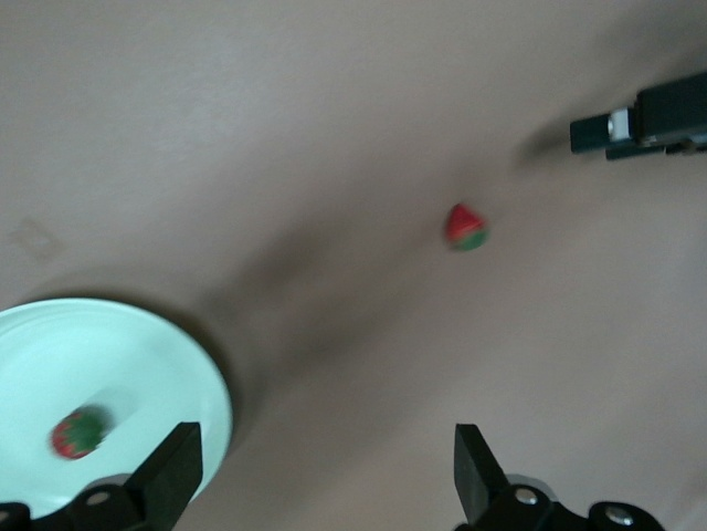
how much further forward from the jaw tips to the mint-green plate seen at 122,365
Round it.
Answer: 15 centimetres
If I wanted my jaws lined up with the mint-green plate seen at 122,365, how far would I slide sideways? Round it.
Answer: 16 centimetres to the left
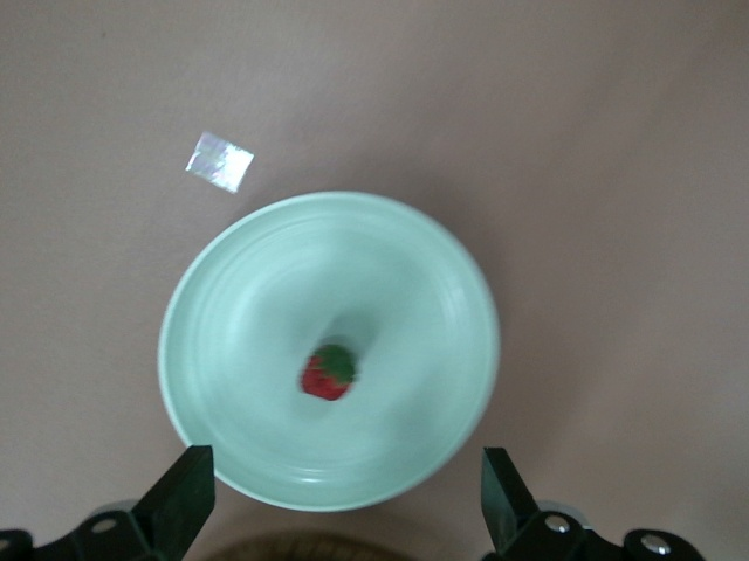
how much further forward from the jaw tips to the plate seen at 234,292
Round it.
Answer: 11 centimetres
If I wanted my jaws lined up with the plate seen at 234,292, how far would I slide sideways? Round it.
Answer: 7 centimetres to the left
